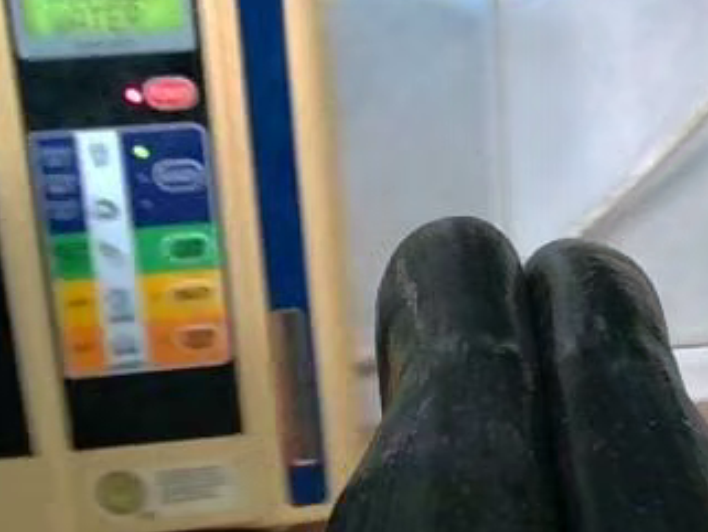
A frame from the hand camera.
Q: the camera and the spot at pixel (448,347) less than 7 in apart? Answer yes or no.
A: yes
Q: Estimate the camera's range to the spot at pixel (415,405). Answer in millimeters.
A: 69
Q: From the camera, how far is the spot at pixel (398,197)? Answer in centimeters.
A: 53.7
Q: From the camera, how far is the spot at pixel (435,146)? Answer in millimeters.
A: 533
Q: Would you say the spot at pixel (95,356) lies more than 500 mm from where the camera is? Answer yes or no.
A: no
